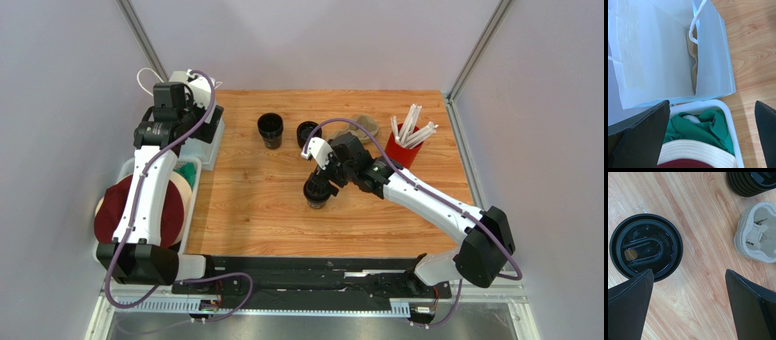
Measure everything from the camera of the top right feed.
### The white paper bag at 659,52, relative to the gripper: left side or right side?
Left, I think.

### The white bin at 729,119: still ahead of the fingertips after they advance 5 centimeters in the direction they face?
yep

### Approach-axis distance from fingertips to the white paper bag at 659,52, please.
0.173 meters more.

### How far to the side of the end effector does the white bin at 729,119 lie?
0.036 meters to the right, roughly.

